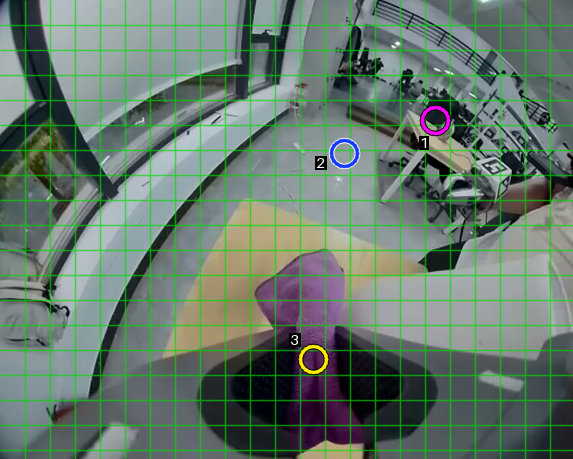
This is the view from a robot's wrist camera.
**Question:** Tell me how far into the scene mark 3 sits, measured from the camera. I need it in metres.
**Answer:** 0.09 m

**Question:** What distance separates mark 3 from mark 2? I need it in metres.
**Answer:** 2.36 m

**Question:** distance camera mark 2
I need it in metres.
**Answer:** 2.05 m

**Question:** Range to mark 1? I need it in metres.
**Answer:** 1.42 m

